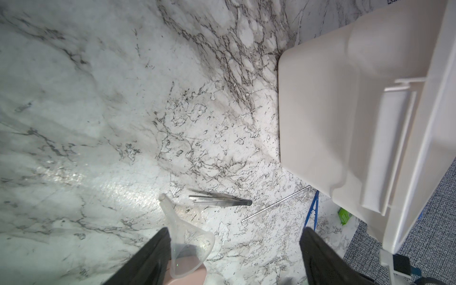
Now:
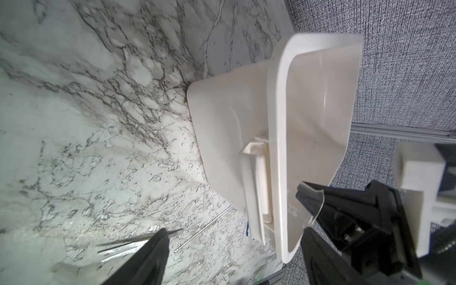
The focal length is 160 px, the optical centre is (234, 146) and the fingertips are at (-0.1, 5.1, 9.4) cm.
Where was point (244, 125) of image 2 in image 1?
[367, 79]
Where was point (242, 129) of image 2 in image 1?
[361, 86]
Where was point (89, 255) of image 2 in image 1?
[183, 196]
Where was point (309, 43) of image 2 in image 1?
out of view
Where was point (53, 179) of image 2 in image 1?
[173, 118]
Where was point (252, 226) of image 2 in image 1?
[370, 191]
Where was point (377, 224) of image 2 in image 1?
out of view
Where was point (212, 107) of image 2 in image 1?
[317, 66]
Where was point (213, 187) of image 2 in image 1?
[286, 164]
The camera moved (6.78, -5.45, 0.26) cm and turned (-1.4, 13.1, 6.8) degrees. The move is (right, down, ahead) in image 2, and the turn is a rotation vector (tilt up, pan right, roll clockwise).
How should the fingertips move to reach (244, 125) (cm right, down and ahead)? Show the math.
In image 1: (367, 79)
Lens distortion: small
Corrected for the turn = (367, 79) rotated by (1.4, -13.1, -6.8) degrees = (308, 72)
Parallax in x = 308 - 244 = 64 px
Pixels from centre = 308 - 234 = 74 px
Depth = (focal length * move right - pixels from centre * move ahead) / parallax = (160 * 6.78 - 74 * 0.26) / 64 = (1084.8 - 19.24) / 64 = 1065.56 / 64 = 16.6 cm
Right of the camera = (x - centre x) * depth / focal length = (244 - 234) * 16.6 / 160 = 1.0 cm
Down from the camera = (y - centre y) * depth / focal length = (125 - 146) * 16.6 / 160 = -2.2 cm
Offset = (right, down, depth) - fingertips = (1.0, -2.2, 16.6) - (-0.1, 5.1, 9.4) = (1.1, -7.3, 7.2) cm
If I closed now, would that point be between the fingertips? no
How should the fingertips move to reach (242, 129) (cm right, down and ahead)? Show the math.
In image 1: (361, 86)
Lens distortion: small
Corrected for the turn = (361, 86) rotated by (1.4, -13.1, -6.8) degrees = (304, 79)
Parallax in x = 304 - 242 = 62 px
Pixels from centre = 304 - 234 = 70 px
Depth = (focal length * move right - pixels from centre * move ahead) / parallax = (160 * 6.78 - 70 * 0.26) / 62 = (1084.8 - 18.2) / 62 = 1066.6 / 62 = 17.2 cm
Right of the camera = (x - centre x) * depth / focal length = (242 - 234) * 17.2 / 160 = 0.9 cm
Down from the camera = (y - centre y) * depth / focal length = (129 - 146) * 17.2 / 160 = -1.8 cm
Offset = (right, down, depth) - fingertips = (0.9, -1.8, 17.2) - (-0.1, 5.1, 9.4) = (1.0, -6.9, 7.8) cm
If I closed now, would that point be between the fingertips? no
